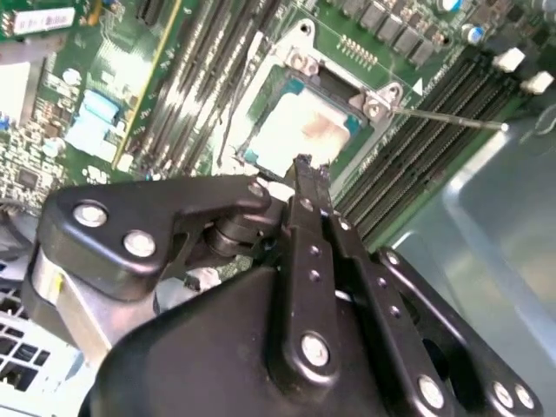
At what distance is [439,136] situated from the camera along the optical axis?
191 millimetres

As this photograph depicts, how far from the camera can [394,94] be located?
0.596 ft

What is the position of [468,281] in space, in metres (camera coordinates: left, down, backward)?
(-0.093, 0.036, -0.165)

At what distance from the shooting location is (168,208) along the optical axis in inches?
3.29

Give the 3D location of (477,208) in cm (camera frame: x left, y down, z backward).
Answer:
(-10.7, 0.1, -18.2)

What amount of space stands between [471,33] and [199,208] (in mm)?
153

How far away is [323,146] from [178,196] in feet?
0.38

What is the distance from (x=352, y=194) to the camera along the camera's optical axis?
0.21m

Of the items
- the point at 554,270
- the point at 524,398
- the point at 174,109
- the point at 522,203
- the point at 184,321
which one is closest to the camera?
the point at 184,321

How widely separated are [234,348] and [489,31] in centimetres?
18.3

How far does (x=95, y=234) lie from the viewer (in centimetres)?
6.5

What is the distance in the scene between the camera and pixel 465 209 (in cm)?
18.9

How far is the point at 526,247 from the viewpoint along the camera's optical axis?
0.15 meters

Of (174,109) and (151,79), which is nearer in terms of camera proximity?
(151,79)

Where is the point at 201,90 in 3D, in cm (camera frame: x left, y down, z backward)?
(4.0, -6.1, -18.0)

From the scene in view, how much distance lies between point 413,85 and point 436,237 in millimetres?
86

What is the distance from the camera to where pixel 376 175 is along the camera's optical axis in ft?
0.67

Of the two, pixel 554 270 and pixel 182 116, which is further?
pixel 182 116

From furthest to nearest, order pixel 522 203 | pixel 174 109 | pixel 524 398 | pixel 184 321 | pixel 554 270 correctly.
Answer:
pixel 174 109 → pixel 522 203 → pixel 554 270 → pixel 524 398 → pixel 184 321

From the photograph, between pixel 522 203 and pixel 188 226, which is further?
pixel 522 203

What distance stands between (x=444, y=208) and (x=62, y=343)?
0.27 metres

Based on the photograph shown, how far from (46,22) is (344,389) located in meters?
0.15

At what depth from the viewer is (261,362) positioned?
0.203ft
